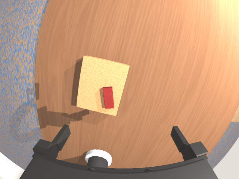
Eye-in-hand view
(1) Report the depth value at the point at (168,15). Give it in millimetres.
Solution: About 191 millimetres.
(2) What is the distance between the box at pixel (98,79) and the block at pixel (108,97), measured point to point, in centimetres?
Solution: About 3.9 centimetres.
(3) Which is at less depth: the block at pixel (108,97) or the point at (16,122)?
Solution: The block at pixel (108,97).
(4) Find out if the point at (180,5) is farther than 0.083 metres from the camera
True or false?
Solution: True.
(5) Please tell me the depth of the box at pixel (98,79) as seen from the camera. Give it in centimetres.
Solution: About 20.7 centimetres.
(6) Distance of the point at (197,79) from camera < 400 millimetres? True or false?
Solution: True.
